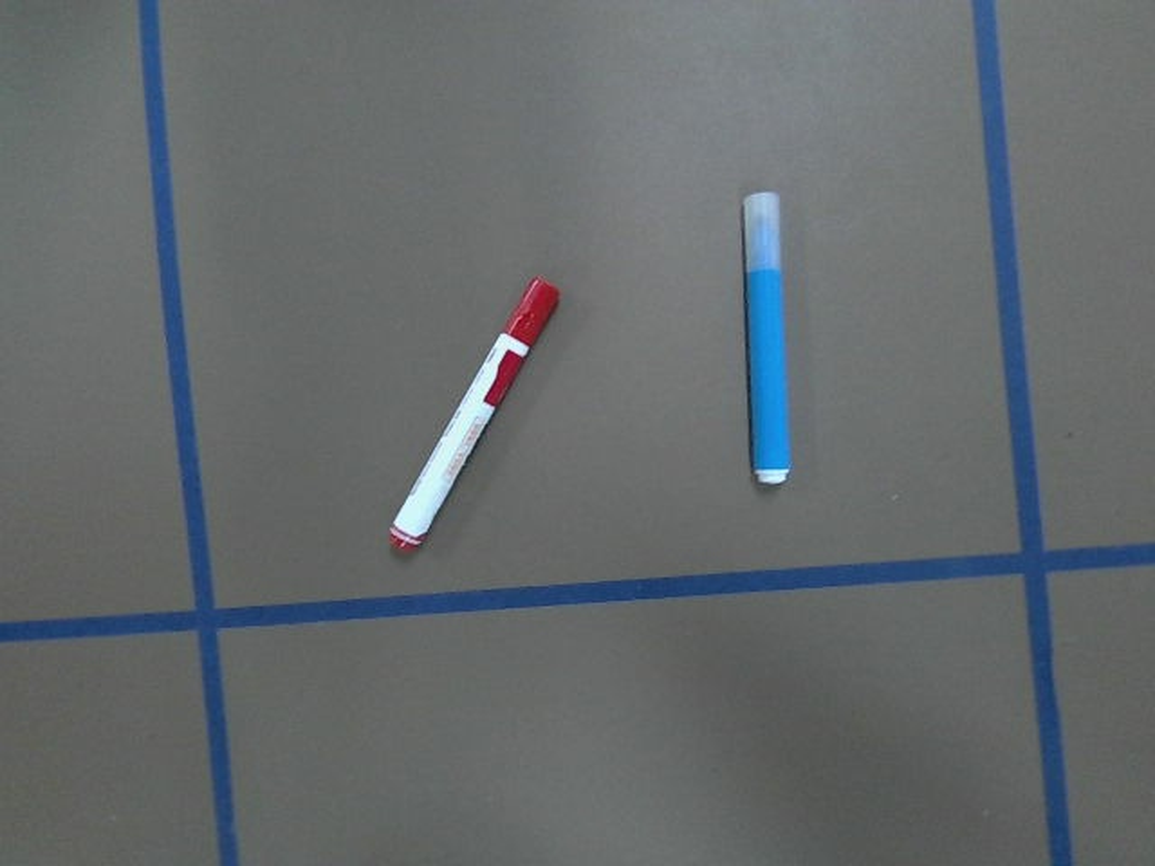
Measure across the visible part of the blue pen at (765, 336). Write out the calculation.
Physical span: about 13.1 cm
Endpoints: (761, 193), (771, 482)
Span in pixels = sqrt((771 - 761)^2 + (482 - 193)^2) = 289 px
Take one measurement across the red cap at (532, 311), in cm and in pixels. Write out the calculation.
Physical span: about 2.9 cm
Endpoints: (518, 337), (548, 284)
Span in pixels = sqrt((548 - 518)^2 + (337 - 284)^2) = 61 px
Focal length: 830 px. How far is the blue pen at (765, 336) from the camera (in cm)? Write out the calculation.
Distance from the camera = focal length * physical span / span in pixels = 830 * 13.1 / 289 = 37.6 cm
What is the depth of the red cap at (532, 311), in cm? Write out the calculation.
Distance from the camera = focal length * physical span / span in pixels = 830 * 2.9 / 61 = 39.5 cm
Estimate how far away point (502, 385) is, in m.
0.387
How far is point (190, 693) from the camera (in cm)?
41.1
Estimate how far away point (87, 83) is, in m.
0.417
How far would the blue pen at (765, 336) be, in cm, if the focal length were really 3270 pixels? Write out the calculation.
Distance from the camera = focal length * physical span / span in pixels = 3270 * 13.1 / 289 = 148.2 cm
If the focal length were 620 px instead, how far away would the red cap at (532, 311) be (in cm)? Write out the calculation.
Distance from the camera = focal length * physical span / span in pixels = 620 * 2.9 / 61 = 29.5 cm
